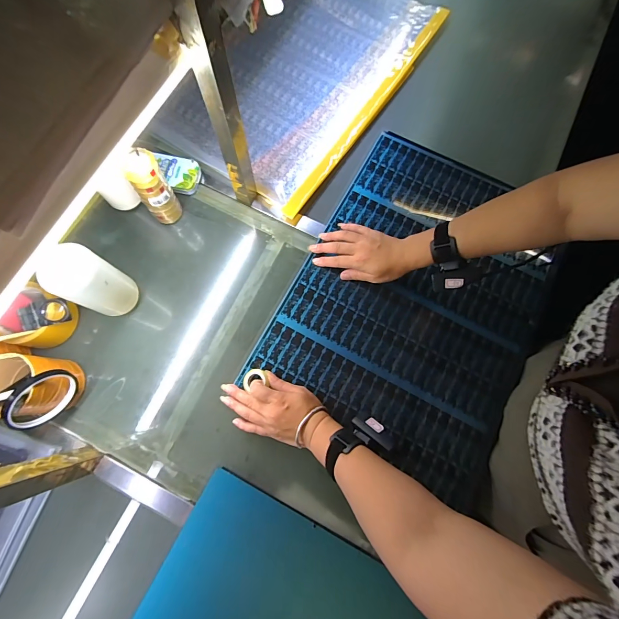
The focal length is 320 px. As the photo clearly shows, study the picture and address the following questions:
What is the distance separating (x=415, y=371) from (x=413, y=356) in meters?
0.023

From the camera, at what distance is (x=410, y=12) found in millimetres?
774

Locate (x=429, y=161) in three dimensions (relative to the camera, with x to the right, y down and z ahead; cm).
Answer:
(24.2, -29.7, 65.6)

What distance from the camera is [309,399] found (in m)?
0.488

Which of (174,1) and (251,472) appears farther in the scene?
(251,472)

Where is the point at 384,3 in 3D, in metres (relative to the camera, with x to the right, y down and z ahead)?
(0.181, -0.739, 0.786)

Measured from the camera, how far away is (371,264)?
0.535m

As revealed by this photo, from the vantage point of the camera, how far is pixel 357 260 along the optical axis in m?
0.541

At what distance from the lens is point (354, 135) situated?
25.21 inches

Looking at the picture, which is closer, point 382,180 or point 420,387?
point 420,387

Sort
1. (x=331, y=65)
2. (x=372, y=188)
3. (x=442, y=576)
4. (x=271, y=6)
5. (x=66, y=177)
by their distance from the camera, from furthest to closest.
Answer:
1. (x=331, y=65)
2. (x=372, y=188)
3. (x=271, y=6)
4. (x=66, y=177)
5. (x=442, y=576)

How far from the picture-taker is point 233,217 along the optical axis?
61.6cm

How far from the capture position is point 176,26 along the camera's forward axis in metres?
0.323

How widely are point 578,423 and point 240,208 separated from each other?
22.41 inches

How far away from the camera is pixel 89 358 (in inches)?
23.35

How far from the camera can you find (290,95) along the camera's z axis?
2.252ft

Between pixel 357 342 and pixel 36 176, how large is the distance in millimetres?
448

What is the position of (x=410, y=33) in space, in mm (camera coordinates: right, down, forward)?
(232, -632, 747)

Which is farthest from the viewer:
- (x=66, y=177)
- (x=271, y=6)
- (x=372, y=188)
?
(x=372, y=188)

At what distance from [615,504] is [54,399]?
61.4 cm

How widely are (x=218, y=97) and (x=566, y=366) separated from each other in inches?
18.27

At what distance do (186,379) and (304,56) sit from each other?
71.8cm

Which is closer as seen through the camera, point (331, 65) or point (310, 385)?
point (310, 385)
